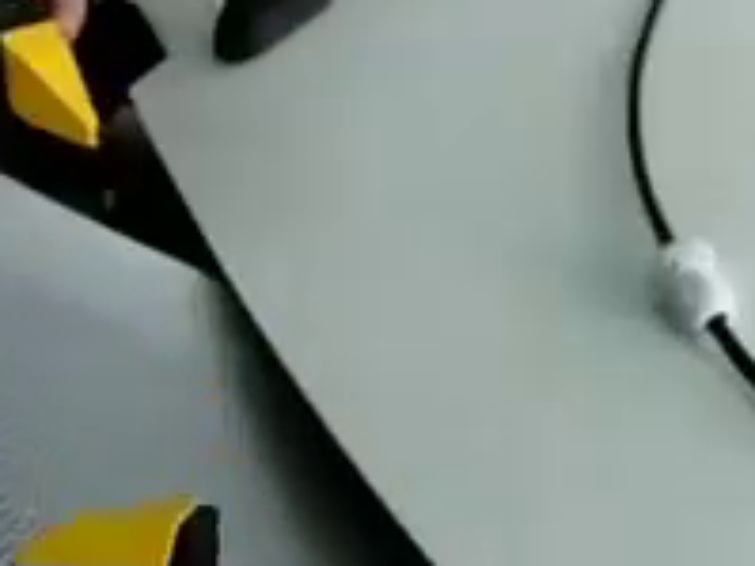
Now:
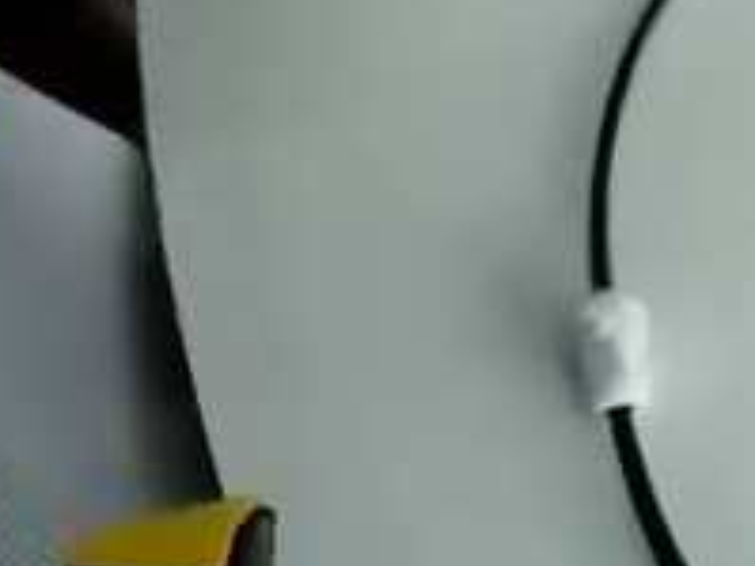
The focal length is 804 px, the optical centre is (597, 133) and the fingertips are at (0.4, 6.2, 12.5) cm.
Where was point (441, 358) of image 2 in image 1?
[549, 331]
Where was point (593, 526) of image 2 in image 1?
[715, 411]
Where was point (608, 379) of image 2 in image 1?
[700, 299]
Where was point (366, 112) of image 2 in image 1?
[416, 180]
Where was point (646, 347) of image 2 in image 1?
[721, 272]
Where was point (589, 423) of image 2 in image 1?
[691, 341]
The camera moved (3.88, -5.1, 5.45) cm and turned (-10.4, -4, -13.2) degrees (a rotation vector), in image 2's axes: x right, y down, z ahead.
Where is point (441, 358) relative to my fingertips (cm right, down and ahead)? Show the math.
In image 1: (549, 331)
Lens distortion: small
With the camera's turn undone = (549, 331) rotated by (10.4, 4, 13.2) degrees = (579, 173)
Shift in y = 173 − 358 = -185 px
Pixels from centre = 173 − 133 = 40 px
Depth = (focal length × move down − pixels from centre × move ahead) / shift = (804 × (-5.1) − 40 × 5.45) / (-185) = (-4100.4 − 218) / (-185) = -4318.4 / (-185) = 23.3 cm
Right of the camera ≈ -4.7 cm
Down from the camera ≈ 6.8 cm
Offset = (right, down, depth) − fingertips = (-4.7, 6.8, 23.3) − (0.4, 6.2, 12.5) = (-5.1, 0.6, 10.8) cm
Between the fingers? no
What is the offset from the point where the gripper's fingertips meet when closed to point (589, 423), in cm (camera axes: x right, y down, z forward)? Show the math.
In image 1: (691, 341)
Lens distortion: small
With the camera's turn undone = (691, 341) rotated by (10.4, 4, 13.2) degrees = (712, 215)
Shift in y = 215 − 423 = -208 px
Pixels from centre = 215 − 133 = 82 px
Depth = (focal length × move down − pixels from centre × move ahead) / shift = (804 × (-5.1) − 82 × 5.45) / (-208) = (-4100.4 − 446.9) / (-208) = -4547.3 / (-208) = 21.9 cm
Right of the camera ≈ -0.2 cm
Down from the camera ≈ 8.3 cm
Offset = (right, down, depth) − fingertips = (-0.2, 8.3, 21.9) − (0.4, 6.2, 12.5) = (-0.6, 2.1, 9.4) cm
Between the fingers? no
